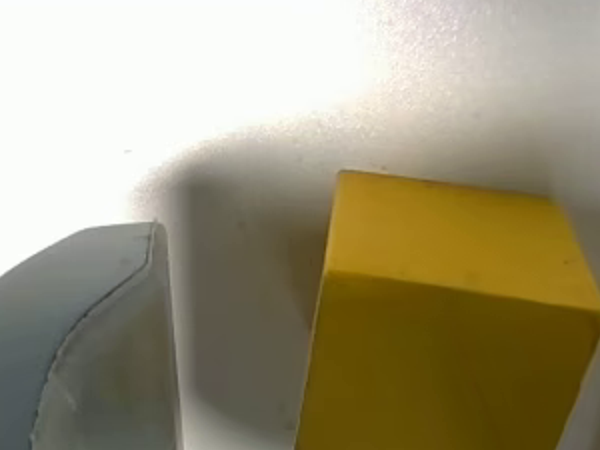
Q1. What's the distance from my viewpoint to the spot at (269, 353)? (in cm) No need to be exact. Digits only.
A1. 17

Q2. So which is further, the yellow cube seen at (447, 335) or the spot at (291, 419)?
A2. spot at (291, 419)

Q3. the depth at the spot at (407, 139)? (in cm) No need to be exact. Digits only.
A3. 15

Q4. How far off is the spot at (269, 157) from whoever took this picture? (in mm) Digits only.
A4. 150

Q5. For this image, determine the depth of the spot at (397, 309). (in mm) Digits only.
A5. 118

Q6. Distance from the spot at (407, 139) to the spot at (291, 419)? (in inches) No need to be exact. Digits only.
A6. 3

